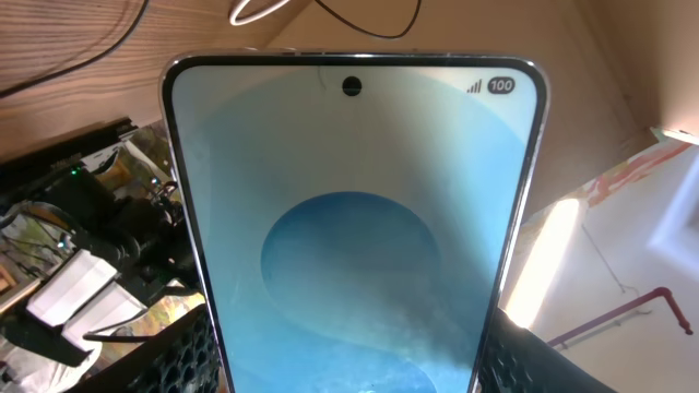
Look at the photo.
Along the camera's viewing axis, the spot at (281, 294) is 0.083 metres out.
Comparing the spot at (338, 342) with the spot at (90, 177), the nearer to the camera is the spot at (338, 342).
The spot at (663, 305) has a depth from the camera of 2.044 metres.
Comparing the spot at (624, 372) with the spot at (438, 298), the nearer to the camera is the spot at (438, 298).
A string stretched from the spot at (277, 233) to the spot at (663, 305) would measure 2.766 metres.
The range from the camera to the spot at (277, 233) is 0.076 metres.
The distance of the spot at (338, 342) from the spot at (281, 294) is about 0.020 metres.
